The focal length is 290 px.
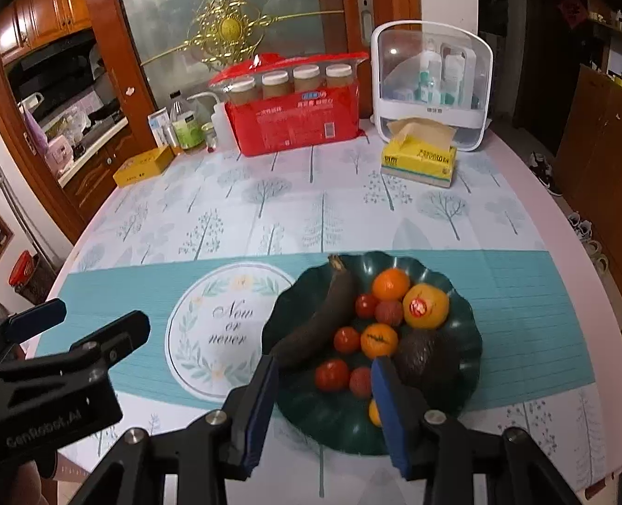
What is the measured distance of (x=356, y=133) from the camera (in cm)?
62.4

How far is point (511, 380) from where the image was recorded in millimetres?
235

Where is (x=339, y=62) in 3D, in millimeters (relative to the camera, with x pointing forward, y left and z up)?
(494, -53, 400)

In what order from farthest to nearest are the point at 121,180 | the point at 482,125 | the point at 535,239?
1. the point at 121,180
2. the point at 482,125
3. the point at 535,239

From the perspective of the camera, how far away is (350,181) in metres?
0.51

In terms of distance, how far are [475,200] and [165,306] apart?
1.772 feet

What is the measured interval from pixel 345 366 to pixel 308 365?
0.135 ft

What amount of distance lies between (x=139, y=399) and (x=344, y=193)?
455 millimetres

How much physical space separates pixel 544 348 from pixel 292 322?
31.8cm

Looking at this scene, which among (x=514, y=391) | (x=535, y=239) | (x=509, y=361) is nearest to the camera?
(x=514, y=391)

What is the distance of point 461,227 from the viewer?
39.9 centimetres

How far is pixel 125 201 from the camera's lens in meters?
0.64

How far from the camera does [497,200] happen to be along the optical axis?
43.4cm

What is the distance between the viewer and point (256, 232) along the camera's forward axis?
1.486ft

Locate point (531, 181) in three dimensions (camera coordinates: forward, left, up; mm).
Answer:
(469, -473, 175)

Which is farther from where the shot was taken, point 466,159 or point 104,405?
point 466,159

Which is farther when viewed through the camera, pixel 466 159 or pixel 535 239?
pixel 466 159

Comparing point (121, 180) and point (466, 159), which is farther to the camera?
point (121, 180)

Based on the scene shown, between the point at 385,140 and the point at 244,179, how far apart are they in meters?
0.32

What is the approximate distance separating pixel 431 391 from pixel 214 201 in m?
0.49

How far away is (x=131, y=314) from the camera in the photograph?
124mm

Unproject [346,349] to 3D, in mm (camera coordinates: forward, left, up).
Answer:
(273, -36, -97)

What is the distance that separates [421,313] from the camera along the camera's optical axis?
265 mm
